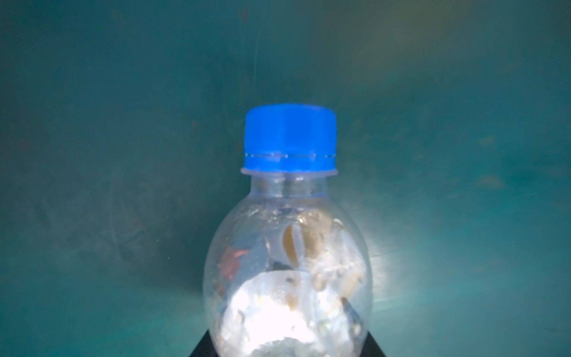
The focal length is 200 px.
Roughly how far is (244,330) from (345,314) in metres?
0.033

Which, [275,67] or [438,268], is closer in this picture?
[275,67]

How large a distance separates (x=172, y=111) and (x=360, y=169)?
0.105 metres

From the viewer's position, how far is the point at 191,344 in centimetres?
12.4

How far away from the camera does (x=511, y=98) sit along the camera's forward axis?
115 mm

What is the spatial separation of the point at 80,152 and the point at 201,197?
0.063m

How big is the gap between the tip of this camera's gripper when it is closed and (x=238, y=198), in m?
0.057

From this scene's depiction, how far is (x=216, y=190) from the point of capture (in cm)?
11.0

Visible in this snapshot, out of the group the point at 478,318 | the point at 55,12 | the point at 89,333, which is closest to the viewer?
the point at 55,12

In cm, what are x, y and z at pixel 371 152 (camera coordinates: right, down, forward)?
(5.1, -2.3, 11.4)

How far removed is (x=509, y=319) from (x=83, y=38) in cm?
29.8

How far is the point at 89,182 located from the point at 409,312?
203 millimetres

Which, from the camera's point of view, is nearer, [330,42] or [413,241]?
[330,42]

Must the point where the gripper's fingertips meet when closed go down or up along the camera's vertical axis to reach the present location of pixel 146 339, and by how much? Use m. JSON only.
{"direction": "down", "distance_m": 0.030}

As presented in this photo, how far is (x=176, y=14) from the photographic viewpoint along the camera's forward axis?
0.095 metres

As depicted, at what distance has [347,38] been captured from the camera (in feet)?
0.338

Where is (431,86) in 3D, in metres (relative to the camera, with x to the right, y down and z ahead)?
(0.083, -0.057, 0.110)

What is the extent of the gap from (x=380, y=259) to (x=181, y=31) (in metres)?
0.158

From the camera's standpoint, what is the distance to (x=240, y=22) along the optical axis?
0.322ft

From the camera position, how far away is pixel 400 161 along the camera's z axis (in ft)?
0.381

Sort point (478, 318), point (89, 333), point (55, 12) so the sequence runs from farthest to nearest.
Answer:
point (478, 318)
point (89, 333)
point (55, 12)

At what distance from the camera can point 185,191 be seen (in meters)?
0.109

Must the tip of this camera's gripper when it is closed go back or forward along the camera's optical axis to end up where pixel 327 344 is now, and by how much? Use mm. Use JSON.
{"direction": "back", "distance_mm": 34}

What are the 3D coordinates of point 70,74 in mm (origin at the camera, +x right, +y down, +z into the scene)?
(-100, -55, 96)

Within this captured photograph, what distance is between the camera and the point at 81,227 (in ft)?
0.352

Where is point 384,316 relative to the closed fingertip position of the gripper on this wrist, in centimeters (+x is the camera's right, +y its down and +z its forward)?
(6.8, 2.3, 3.8)

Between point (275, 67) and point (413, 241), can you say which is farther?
point (413, 241)
